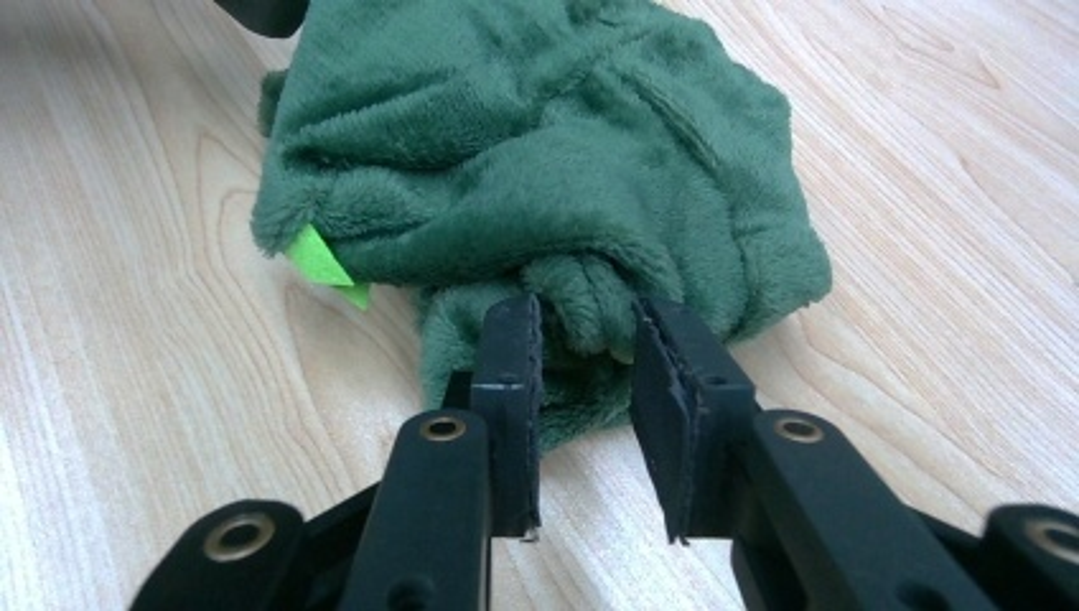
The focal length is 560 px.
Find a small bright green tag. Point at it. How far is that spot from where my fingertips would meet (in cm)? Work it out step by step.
Where the fingertips would meet: at (582, 337), depth ≈ 11.2 cm
Small bright green tag: at (321, 266), depth ≈ 12.5 cm
Ahead = object depth - fingertip depth = 12.5 - 11.2 = 1.3 cm
Right of the fingertips ≈ -5.8 cm
Down from the fingertips ≈ -1.5 cm
Distance = sqrt(ahead^2 + right^2 + down^2) = sqrt(1.3^2 + (-5.8)^2 + (-1.5)^2) = 6.1 cm
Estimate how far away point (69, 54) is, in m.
0.199
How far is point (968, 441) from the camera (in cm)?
15.7
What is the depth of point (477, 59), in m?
0.135
